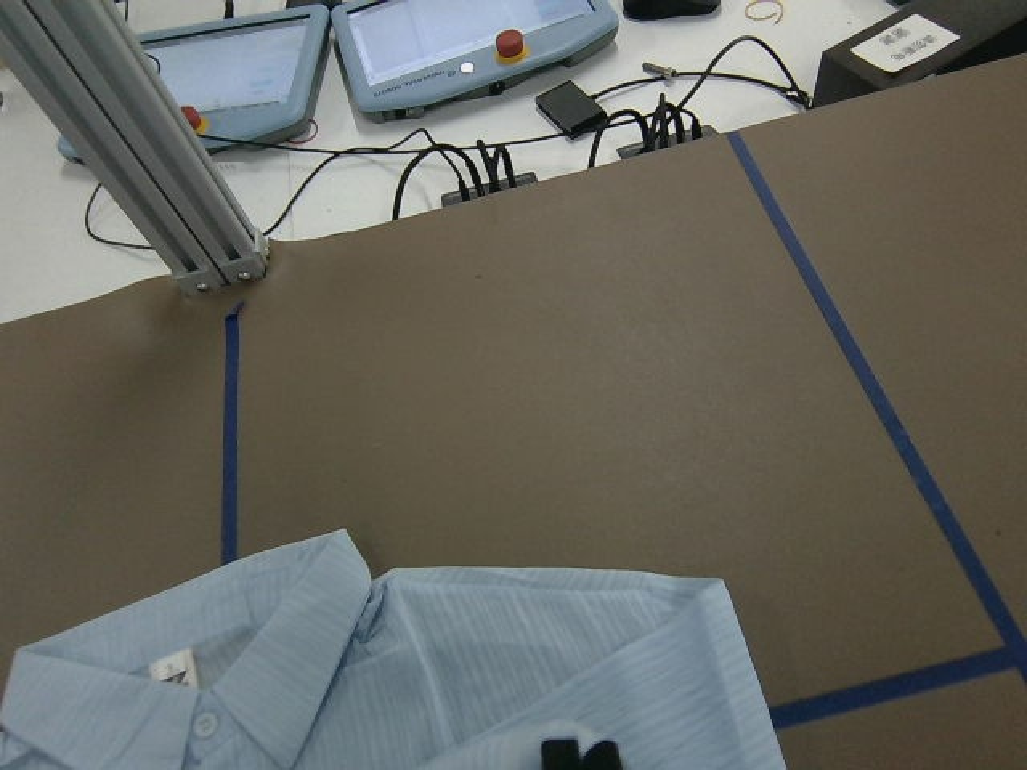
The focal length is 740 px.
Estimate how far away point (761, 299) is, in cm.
49.0
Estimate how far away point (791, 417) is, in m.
0.440
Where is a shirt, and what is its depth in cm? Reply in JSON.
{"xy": [446, 666], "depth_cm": 39.3}
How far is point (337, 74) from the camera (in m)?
0.872
